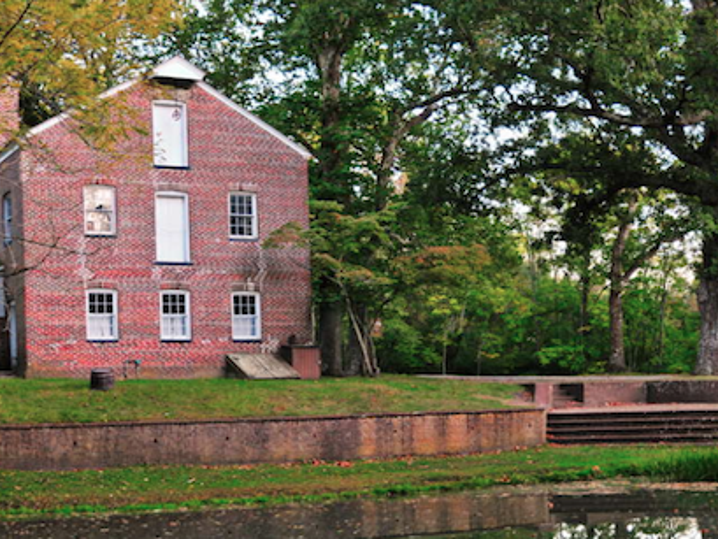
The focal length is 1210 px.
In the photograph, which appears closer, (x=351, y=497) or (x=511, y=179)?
(x=351, y=497)

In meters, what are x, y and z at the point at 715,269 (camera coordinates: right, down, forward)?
(10.09, 0.00, 34.49)

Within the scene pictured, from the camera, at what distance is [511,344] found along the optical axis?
2186 inches

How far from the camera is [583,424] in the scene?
27.5 meters

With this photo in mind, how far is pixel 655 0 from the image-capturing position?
3269 centimetres

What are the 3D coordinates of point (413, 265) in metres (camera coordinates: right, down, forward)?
(1.51, -0.10, 33.66)

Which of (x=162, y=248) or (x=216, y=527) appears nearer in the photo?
(x=216, y=527)

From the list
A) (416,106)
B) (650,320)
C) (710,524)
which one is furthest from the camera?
(650,320)

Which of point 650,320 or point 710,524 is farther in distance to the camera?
point 650,320

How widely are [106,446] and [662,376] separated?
20846mm

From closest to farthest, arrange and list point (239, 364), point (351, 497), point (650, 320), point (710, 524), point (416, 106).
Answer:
point (710, 524) → point (351, 497) → point (239, 364) → point (416, 106) → point (650, 320)

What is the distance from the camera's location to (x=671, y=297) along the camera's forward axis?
5787 centimetres

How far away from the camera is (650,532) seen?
567 inches

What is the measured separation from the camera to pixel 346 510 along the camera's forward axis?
17.2m

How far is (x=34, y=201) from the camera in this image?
29.8 m

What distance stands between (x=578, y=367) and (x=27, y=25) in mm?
37515

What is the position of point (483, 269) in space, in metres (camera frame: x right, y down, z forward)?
(3.73, 0.00, 36.30)

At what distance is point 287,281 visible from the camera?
34.3 m

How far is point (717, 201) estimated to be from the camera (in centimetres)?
3527

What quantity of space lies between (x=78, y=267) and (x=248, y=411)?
911 cm

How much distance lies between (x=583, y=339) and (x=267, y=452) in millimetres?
31439

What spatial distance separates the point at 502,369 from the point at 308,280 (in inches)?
855

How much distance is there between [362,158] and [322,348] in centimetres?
650
